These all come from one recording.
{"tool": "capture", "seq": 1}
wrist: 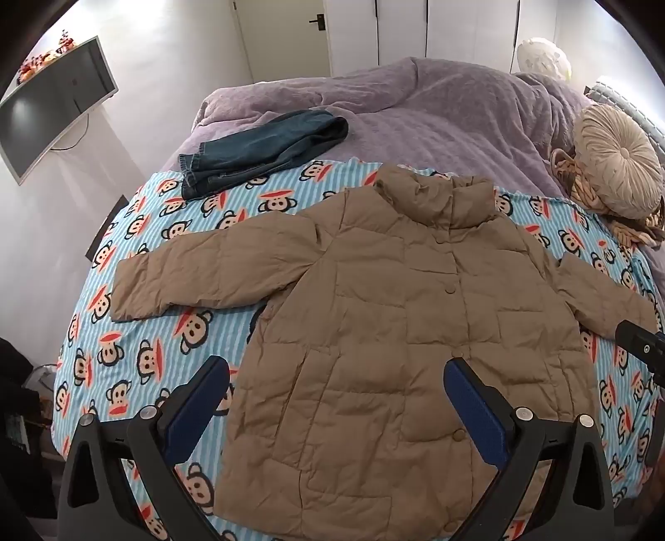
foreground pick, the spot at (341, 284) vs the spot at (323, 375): the spot at (323, 375)
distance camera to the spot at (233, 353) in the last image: 33.8 cm
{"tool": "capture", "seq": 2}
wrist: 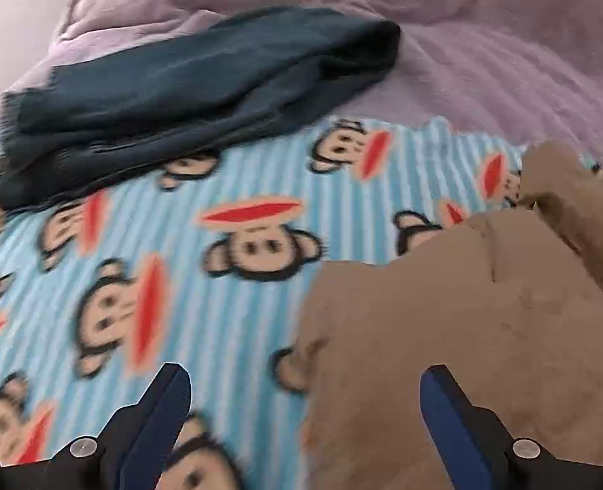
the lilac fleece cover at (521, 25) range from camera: 56.1 cm
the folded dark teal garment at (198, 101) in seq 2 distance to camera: 33.3 cm
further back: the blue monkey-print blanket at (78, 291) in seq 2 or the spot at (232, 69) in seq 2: the spot at (232, 69) in seq 2
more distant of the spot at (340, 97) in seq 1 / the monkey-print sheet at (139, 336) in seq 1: the spot at (340, 97) in seq 1
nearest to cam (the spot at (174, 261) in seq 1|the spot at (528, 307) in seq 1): the spot at (528, 307) in seq 1
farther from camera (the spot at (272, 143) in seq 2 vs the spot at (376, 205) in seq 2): the spot at (272, 143) in seq 2
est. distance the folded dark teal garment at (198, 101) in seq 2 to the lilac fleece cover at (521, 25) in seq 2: 62.1 cm
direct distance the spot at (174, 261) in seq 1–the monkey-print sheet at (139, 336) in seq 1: 15.5 cm
